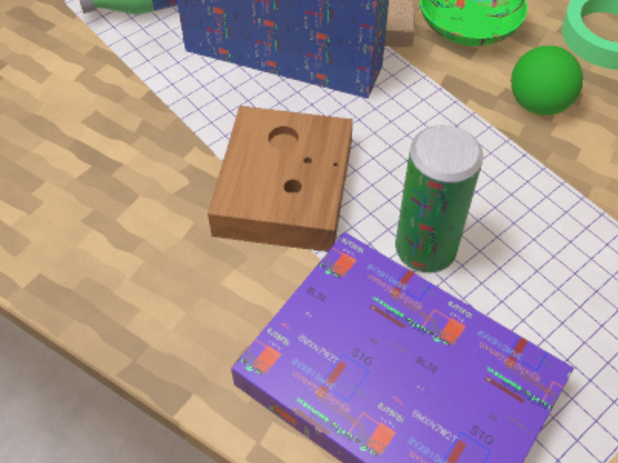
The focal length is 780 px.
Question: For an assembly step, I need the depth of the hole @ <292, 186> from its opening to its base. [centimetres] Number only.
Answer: 1.8

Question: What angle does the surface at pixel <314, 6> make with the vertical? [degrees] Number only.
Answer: 0

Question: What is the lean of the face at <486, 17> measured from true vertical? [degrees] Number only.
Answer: 90

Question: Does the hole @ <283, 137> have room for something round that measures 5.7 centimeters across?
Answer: no

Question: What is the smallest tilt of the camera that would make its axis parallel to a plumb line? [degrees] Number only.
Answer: 34

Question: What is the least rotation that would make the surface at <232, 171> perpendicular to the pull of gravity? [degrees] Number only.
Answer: 0

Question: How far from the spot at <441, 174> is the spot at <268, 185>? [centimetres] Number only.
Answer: 17.4

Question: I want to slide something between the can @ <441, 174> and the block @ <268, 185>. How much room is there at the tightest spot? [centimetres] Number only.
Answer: 5.1

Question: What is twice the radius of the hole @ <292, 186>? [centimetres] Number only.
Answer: 1.6

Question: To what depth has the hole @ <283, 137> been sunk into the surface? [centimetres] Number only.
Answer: 1.1

